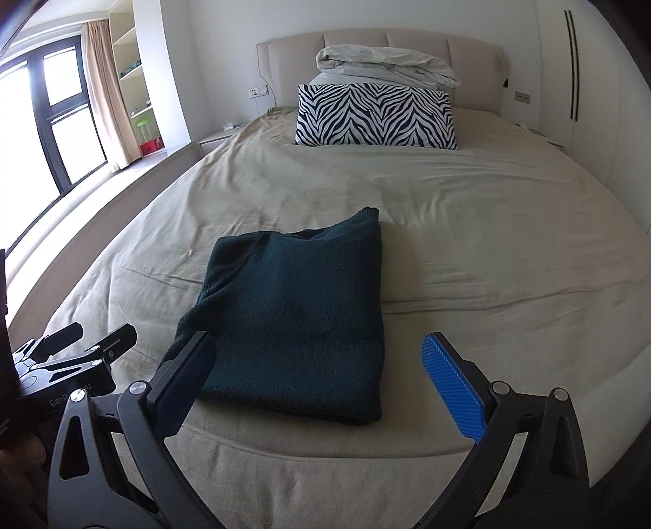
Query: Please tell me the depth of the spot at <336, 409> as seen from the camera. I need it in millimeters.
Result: 224
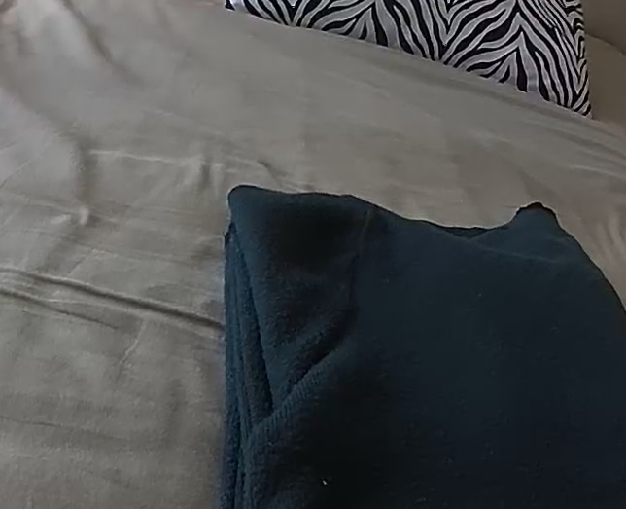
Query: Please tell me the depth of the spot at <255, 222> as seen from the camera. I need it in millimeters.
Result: 307
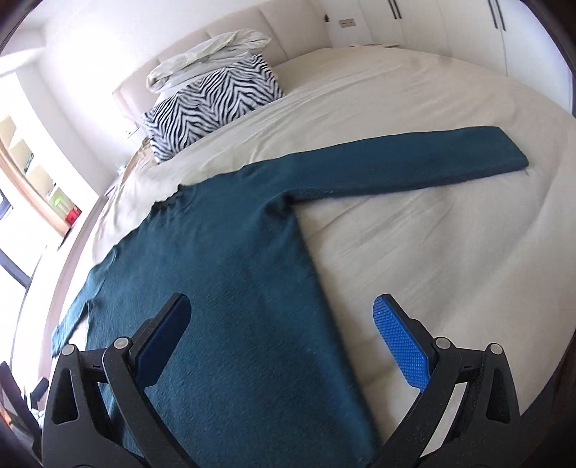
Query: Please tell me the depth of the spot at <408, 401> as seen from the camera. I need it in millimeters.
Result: 111
